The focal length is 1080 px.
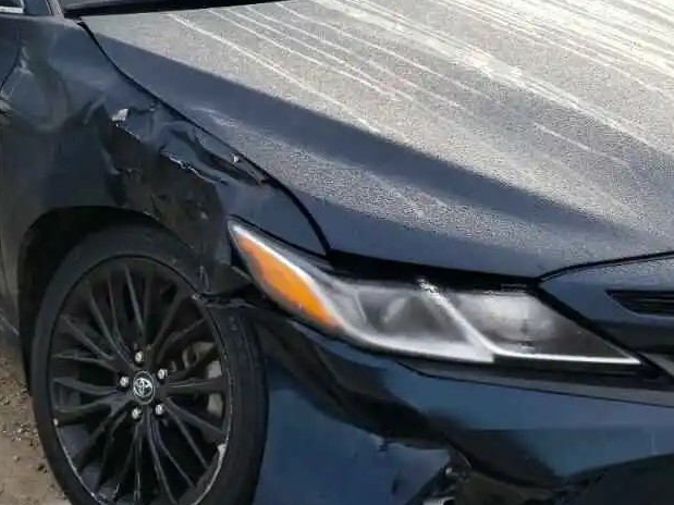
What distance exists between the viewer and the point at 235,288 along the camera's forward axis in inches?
72.5

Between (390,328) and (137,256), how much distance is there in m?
0.63

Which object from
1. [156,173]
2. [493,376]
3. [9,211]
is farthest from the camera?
[9,211]

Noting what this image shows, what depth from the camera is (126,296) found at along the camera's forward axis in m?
2.19

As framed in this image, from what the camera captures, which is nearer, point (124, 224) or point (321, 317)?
point (321, 317)

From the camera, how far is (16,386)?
3.00m

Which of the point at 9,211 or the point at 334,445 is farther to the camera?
the point at 9,211

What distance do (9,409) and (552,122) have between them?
1697mm

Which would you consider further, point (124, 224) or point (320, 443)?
point (124, 224)

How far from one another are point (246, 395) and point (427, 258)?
420 mm

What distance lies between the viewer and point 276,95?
6.58 ft

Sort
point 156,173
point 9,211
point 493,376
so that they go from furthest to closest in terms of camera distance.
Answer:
point 9,211
point 156,173
point 493,376

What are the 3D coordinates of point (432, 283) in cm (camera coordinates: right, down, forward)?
(15, 5, 173)

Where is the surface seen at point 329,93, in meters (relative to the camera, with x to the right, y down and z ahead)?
(-0.01, -0.30, 2.03)

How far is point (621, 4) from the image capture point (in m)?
2.70

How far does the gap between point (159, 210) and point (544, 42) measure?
952 mm

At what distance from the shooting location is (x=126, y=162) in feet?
6.72

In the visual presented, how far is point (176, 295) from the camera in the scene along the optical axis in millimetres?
2071

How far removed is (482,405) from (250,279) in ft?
1.45

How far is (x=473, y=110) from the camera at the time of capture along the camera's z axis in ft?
6.66

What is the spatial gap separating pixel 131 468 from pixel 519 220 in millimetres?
1038

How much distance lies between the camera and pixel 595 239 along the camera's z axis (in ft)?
5.71

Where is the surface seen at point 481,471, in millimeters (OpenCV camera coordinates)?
(224, 339, 1682)
